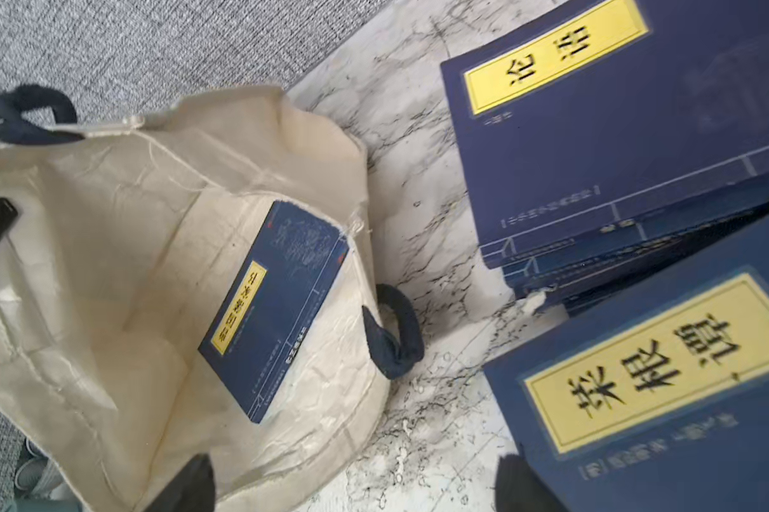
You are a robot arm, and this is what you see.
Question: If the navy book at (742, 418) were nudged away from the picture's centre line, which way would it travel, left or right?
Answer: right

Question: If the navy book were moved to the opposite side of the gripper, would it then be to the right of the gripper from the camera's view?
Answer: no

